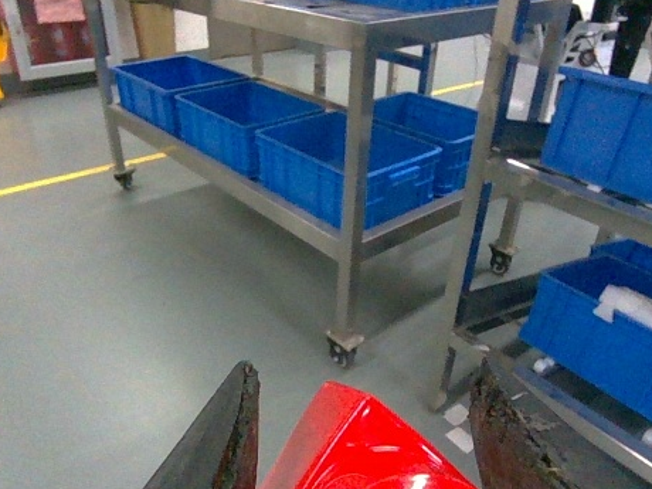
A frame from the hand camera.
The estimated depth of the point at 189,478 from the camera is 0.071 metres.
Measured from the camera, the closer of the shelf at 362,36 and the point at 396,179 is the shelf at 362,36.
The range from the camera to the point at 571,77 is 1.009 metres.
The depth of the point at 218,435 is 0.078 metres.
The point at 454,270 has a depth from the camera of 1.217 metres.
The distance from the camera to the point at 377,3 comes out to 1.443 metres.
